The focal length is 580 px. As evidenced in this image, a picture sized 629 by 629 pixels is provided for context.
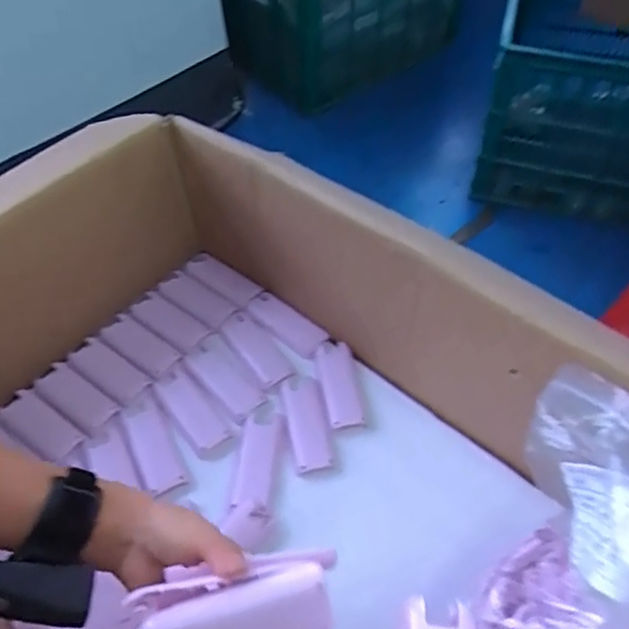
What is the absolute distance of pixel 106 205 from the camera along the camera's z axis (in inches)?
21.01

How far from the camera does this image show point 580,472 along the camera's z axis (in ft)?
1.135

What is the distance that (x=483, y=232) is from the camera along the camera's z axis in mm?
1432

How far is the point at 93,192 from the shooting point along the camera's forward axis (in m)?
0.518

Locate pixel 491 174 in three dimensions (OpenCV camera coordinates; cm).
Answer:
(41.5, -32.8, 136.3)

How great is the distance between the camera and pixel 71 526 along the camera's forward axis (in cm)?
38.4

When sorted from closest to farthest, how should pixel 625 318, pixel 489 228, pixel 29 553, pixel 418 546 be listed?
pixel 29 553, pixel 418 546, pixel 625 318, pixel 489 228

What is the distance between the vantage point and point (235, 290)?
0.706 metres

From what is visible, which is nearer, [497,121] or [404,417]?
[404,417]

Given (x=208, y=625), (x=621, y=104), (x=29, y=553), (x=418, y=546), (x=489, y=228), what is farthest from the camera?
(x=489, y=228)

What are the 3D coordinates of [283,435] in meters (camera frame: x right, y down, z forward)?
(-0.032, 0.123, 0.591)

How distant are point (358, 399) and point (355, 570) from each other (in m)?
0.168

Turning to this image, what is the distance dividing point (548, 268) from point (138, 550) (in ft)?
4.144

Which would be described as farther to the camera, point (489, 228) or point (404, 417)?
point (489, 228)

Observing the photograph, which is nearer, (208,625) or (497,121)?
(208,625)

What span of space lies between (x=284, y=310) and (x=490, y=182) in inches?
34.47

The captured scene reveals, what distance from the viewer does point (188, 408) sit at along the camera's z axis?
611mm

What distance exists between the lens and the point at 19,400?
62.5 centimetres

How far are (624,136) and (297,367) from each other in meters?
0.976

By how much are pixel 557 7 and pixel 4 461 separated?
144.9 centimetres

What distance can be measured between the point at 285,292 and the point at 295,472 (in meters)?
0.221

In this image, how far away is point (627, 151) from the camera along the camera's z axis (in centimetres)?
122.4

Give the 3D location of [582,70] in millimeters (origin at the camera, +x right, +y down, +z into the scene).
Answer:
(532, -484, 1154)
